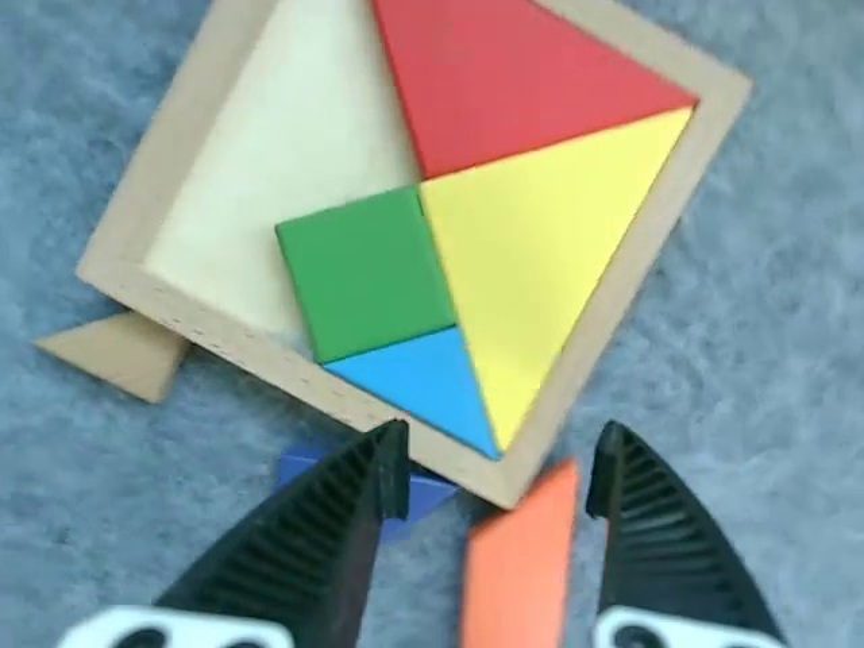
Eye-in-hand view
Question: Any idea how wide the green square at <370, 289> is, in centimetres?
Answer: 3.6 centimetres.

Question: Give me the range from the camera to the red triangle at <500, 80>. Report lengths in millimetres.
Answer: 147 millimetres.

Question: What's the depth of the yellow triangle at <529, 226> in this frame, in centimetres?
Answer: 14.9 centimetres.

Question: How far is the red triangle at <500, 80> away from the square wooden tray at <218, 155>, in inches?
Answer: 2.8 inches.

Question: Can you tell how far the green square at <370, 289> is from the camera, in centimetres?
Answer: 14.9 centimetres.

